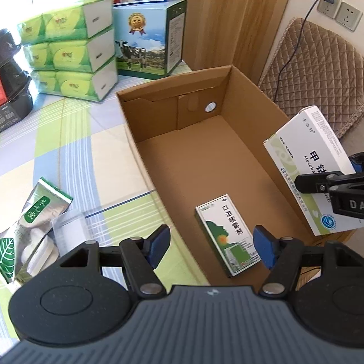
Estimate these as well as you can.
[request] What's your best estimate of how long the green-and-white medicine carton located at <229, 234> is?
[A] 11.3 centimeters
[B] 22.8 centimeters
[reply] A
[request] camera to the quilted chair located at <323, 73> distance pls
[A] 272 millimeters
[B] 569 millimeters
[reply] B
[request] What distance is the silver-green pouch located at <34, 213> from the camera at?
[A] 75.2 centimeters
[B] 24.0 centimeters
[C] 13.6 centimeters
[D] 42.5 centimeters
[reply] B
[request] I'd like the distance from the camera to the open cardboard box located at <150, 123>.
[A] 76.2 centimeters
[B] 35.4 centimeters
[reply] B
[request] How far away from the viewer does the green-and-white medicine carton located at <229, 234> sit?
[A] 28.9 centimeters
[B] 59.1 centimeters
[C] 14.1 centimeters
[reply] A
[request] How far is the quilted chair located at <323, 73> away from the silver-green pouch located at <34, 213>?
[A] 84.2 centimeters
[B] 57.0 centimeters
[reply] A
